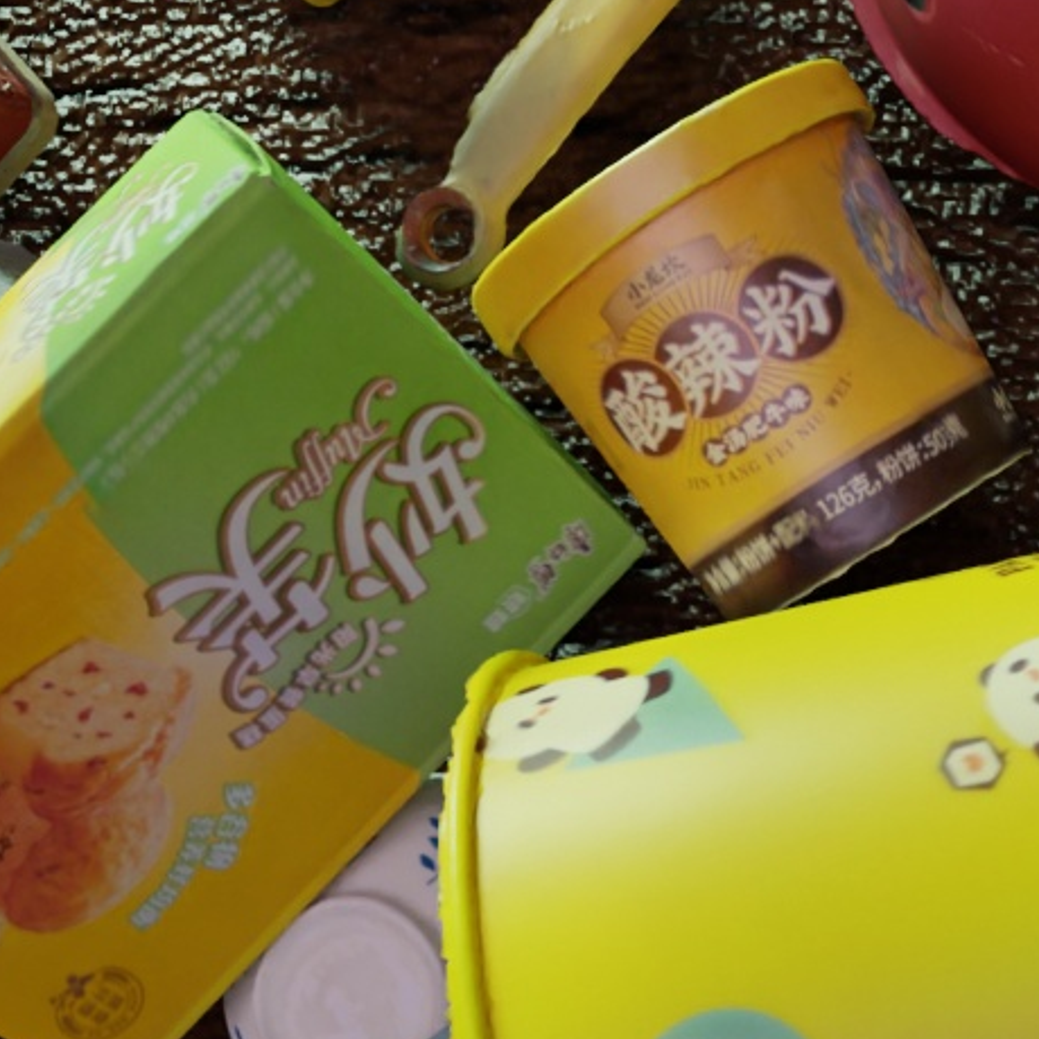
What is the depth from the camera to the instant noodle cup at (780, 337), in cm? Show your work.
Edge pixels: (631, 153), (886, 546)
Actual span parallel to the image plane ~ 12.4 cm
Span in the image = sqrt((886 - 631)**2 + (546 - 153)**2) = 468 px
Focal length ~ 2070 px
Depth = focal length * actual span / span in the image = 2070 * 12.4 / 468 = 54.8 cm
